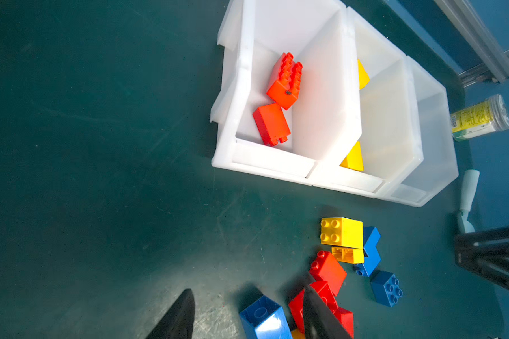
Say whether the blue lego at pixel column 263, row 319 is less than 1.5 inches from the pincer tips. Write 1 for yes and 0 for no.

0

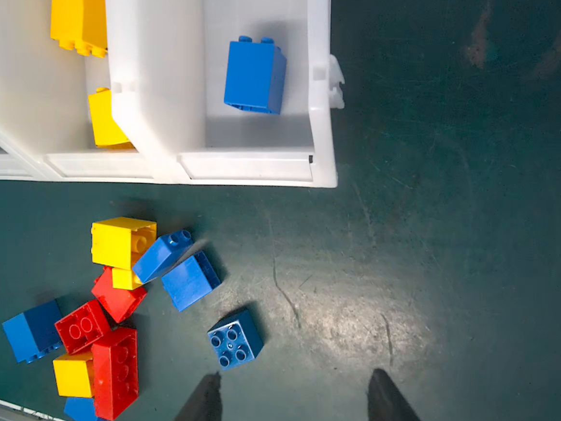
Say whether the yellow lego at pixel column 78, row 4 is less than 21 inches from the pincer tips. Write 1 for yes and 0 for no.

1

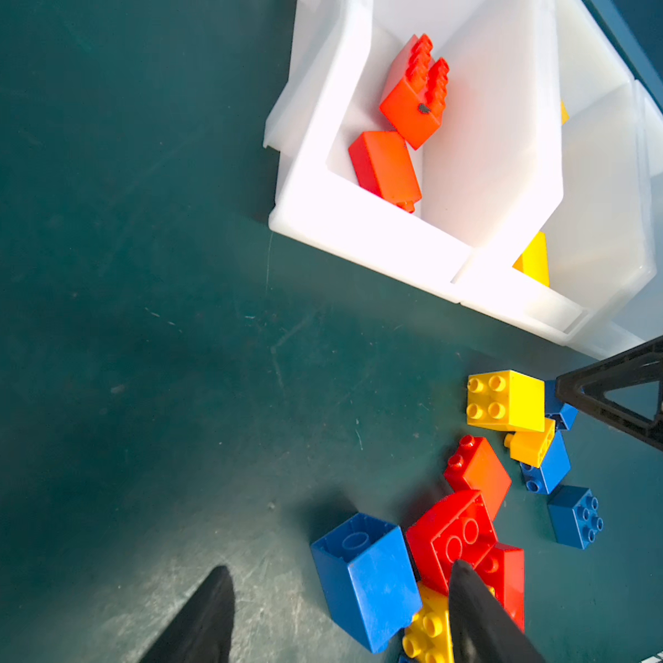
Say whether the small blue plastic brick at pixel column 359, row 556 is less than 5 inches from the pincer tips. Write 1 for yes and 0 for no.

1

